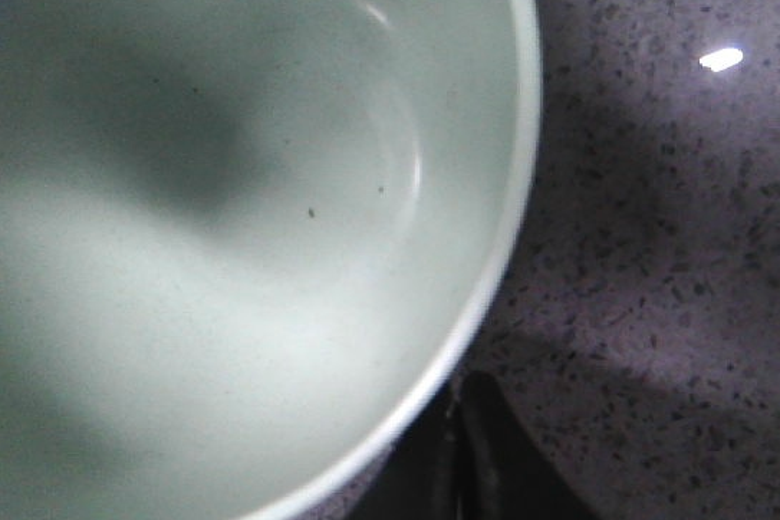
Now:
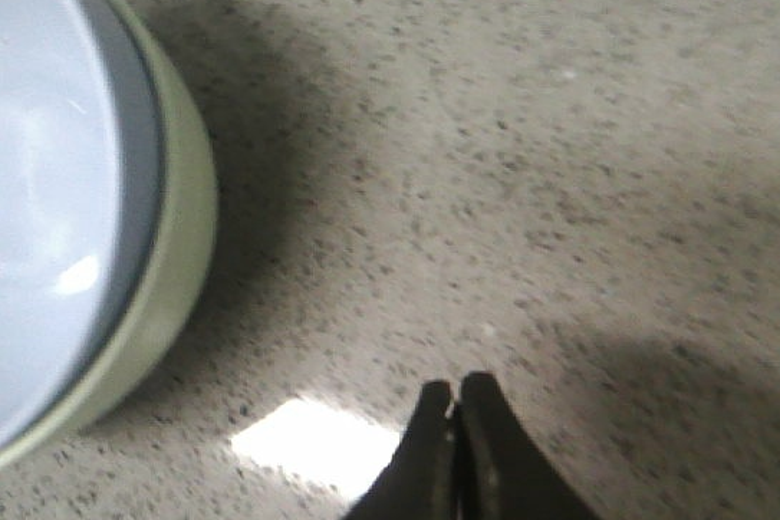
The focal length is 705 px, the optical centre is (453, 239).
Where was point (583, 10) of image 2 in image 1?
out of view
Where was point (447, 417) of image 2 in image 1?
on the gripper
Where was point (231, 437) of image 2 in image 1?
hidden
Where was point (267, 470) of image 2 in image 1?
out of view
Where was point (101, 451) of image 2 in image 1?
hidden
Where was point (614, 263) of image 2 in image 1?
out of view
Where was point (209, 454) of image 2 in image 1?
hidden
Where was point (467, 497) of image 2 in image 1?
on the gripper
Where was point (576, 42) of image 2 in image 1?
out of view
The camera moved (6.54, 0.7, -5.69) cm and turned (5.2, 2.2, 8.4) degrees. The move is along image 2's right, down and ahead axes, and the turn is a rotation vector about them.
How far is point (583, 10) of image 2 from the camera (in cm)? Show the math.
Match in image 1: out of view, so can't triangulate
Estimated depth ≈ 19.9 cm
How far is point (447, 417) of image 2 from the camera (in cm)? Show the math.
Match in image 1: it moves with the camera, so can't triangulate
Estimated depth ≈ 9.8 cm
